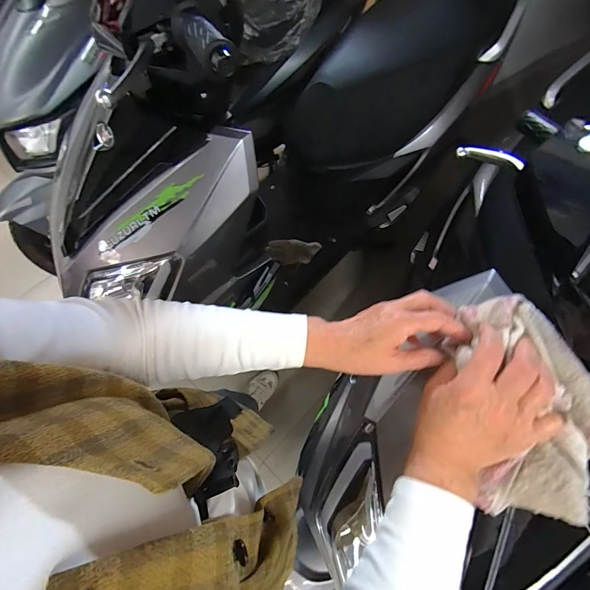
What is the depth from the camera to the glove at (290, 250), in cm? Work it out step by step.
Edge pixels: (265, 250), (321, 247)
True size parallel to the image plane ~ 19.0 cm
Apparent size = sqrt((321 - 265)**2 + (250 - 247)**2) = 56 px
Focal length ~ 330 px
Depth = focal length * true size / apparent size = 330 * 19.0 / 56 = 112.0 cm
